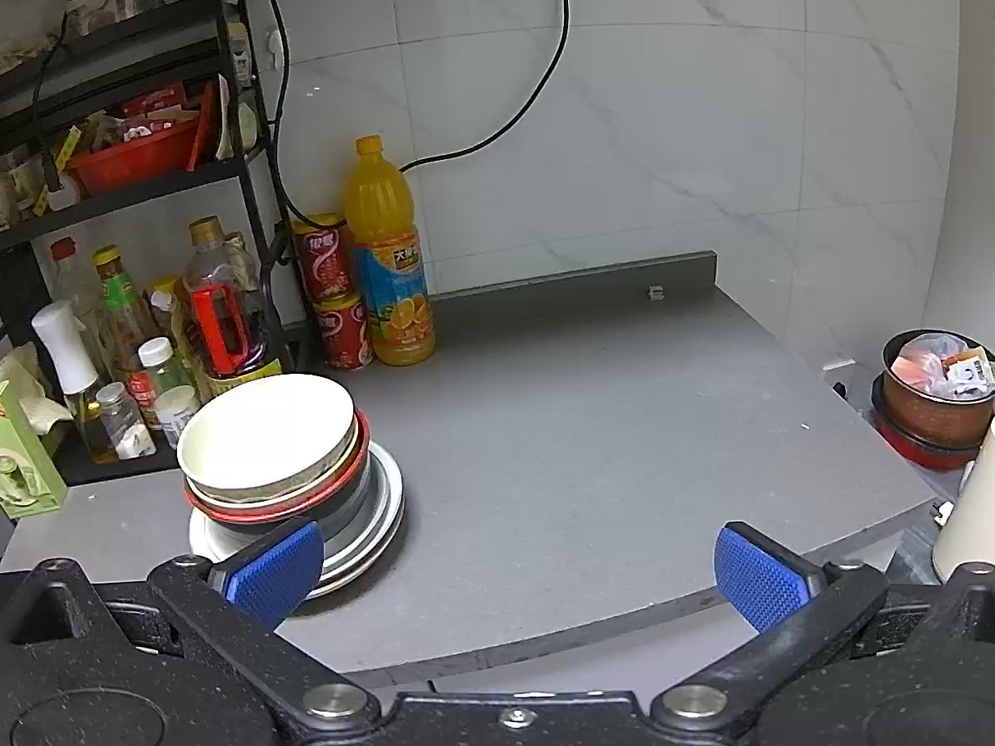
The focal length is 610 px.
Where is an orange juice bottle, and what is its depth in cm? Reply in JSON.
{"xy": [379, 204], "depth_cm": 64.9}
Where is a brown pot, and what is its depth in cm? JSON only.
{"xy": [948, 422], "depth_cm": 78.6}
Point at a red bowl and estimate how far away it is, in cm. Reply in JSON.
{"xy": [165, 152], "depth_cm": 50.3}
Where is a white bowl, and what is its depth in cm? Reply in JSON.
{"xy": [274, 433], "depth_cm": 48.3}
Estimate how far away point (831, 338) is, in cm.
103.4
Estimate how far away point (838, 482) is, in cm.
52.0
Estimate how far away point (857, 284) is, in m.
0.983
